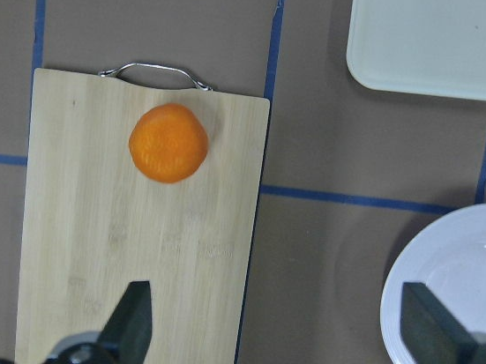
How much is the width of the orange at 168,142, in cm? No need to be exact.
Roughly 7 cm
